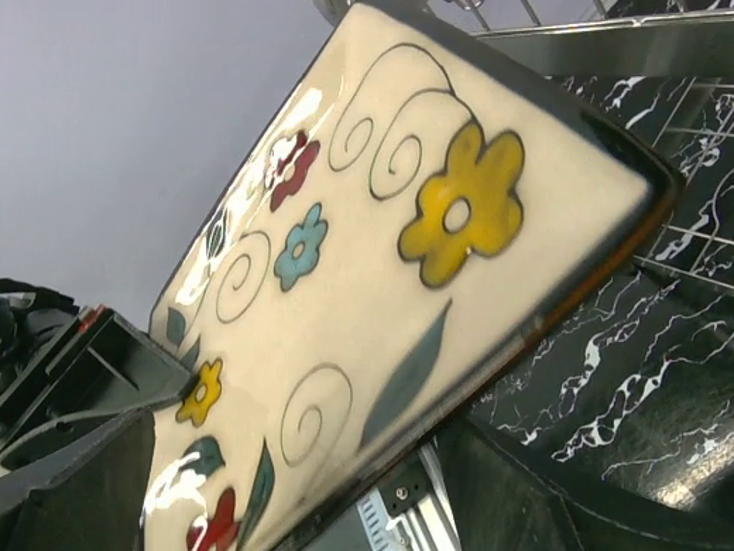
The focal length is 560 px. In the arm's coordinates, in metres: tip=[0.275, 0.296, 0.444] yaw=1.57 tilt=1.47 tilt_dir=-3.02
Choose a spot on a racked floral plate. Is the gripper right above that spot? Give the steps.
Racked floral plate: at (429, 201)
Spot straight below the gripper: (319, 425)
Gap right in the image ≈ 0.046 m
Gap up in the image ≈ 0.052 m
Image right, in the arm's axes = (cos(yaw), sin(yaw)) = (cos(1.57), sin(1.57)) = (0.001, 1.000)
Image up, in the arm's axes = (-sin(yaw), cos(yaw)) = (-1.000, 0.001)
Move = gap right × image right + gap up × image up = 0.046 × (0.001, 1.000) + 0.052 × (-1.000, 0.001) = (-0.052, 0.046) m
Target = tip + move = (0.275, 0.296) + (-0.052, 0.046) = (0.223, 0.342) m
Distance to move = √((-0.052)² + 0.046²) = 0.069 m
Lined up (within 0.02 m)? 0.069 ≥ 0.02, so no
